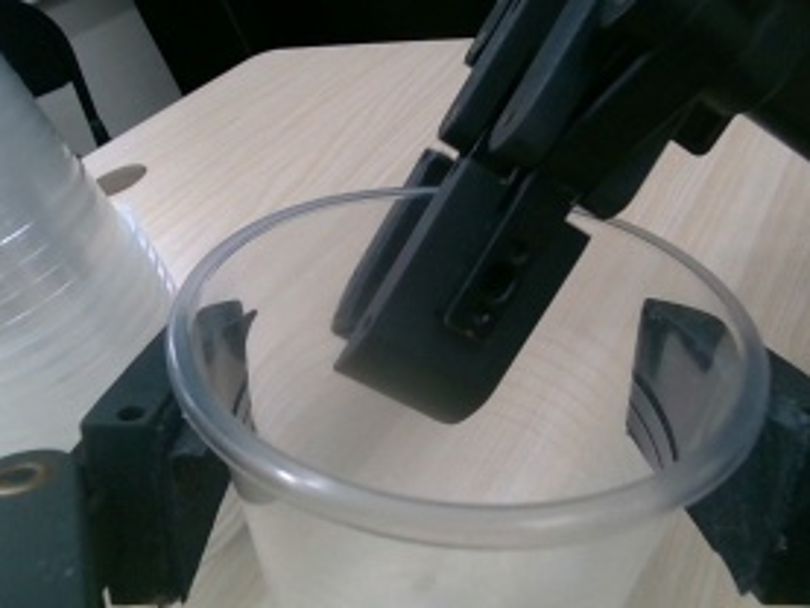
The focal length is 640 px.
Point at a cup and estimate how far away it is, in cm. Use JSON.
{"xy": [457, 539], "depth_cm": 5.8}
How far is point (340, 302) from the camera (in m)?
0.116
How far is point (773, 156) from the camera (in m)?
0.281
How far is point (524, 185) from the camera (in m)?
0.091
